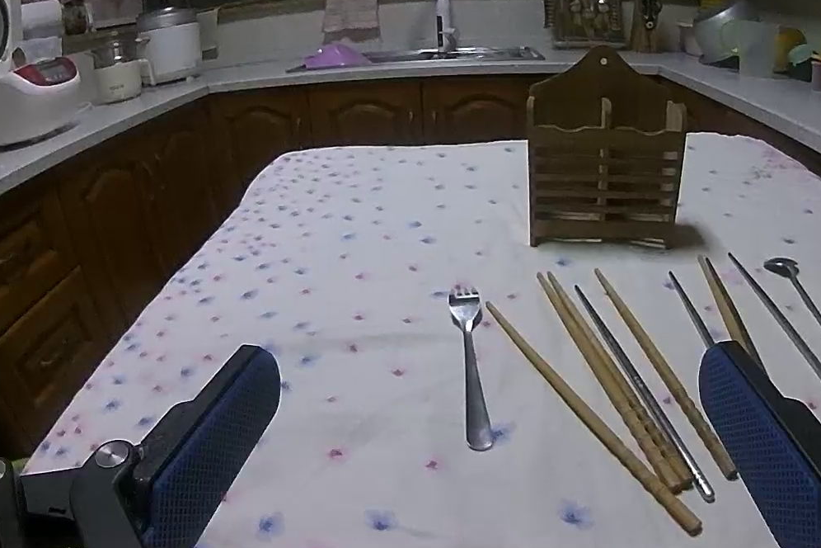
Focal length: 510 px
Operator: If the photo were flipped horizontally, which side would the wooden utensil holder at [603, 126] be on, right or left?
A) right
B) left
Robot: B
Operator: If this photo were flipped left-to-right, on which side would the wooden utensil holder at [603, 126] appear, left or right?
A) right
B) left
Robot: B
